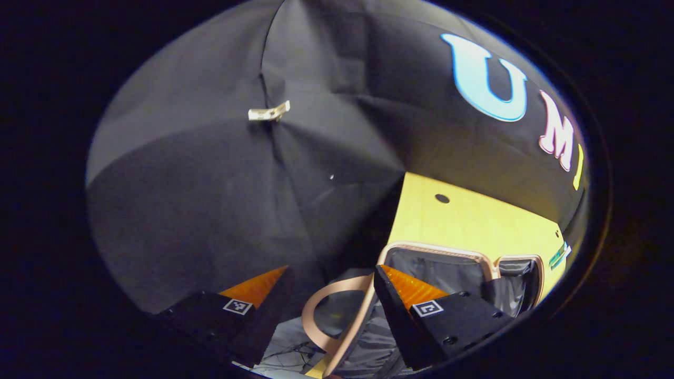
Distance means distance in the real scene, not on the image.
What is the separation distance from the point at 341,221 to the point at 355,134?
359 mm

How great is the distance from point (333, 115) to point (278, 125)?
0.581ft

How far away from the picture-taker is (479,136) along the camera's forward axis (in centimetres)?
36.8

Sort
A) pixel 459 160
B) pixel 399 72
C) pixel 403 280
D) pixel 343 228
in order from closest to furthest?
pixel 403 280 < pixel 399 72 < pixel 459 160 < pixel 343 228

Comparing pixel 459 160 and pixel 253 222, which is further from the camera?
pixel 459 160

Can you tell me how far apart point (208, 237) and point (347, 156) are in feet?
1.54

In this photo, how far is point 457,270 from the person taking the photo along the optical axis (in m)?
0.21

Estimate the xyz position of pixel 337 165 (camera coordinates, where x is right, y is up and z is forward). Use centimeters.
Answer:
(-1.0, 9.9, 53.7)

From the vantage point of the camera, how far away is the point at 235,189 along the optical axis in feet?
1.01

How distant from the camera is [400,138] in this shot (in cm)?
52.5

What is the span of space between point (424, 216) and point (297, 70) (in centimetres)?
58.4

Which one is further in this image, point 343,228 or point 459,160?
point 343,228

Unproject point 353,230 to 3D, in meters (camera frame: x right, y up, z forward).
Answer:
(0.054, -0.180, 0.710)

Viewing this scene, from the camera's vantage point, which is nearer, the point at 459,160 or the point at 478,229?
the point at 478,229

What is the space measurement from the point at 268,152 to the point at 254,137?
5.6 centimetres

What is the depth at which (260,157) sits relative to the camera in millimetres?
340

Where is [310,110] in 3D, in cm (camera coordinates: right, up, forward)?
(-8.1, 25.3, 40.8)

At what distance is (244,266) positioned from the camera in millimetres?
359

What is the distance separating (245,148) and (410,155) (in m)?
0.52

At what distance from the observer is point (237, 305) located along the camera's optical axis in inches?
2.41

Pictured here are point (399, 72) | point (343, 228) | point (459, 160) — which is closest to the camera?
point (399, 72)

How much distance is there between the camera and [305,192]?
473mm

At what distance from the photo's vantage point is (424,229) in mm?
382
